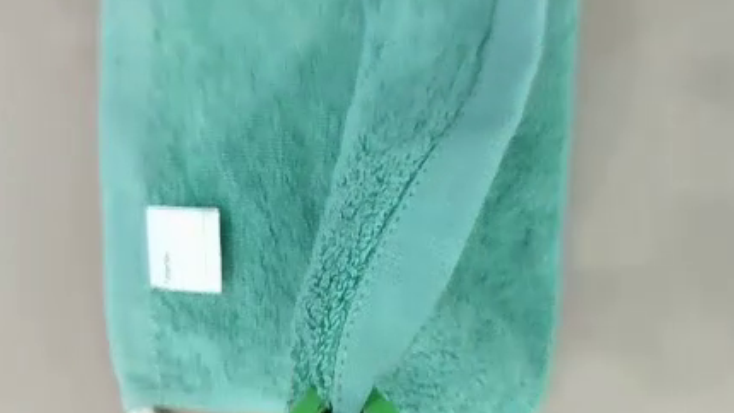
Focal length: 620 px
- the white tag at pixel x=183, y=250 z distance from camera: 24 cm
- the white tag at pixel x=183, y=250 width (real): 3 cm
